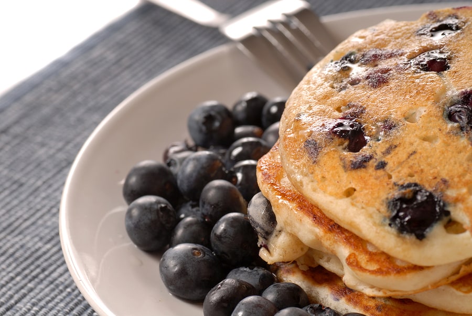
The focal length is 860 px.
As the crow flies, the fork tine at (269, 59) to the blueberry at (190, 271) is 9.4 centimetres.
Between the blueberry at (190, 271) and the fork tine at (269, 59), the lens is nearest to the blueberry.
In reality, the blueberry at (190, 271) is 1.6 centimetres wide.
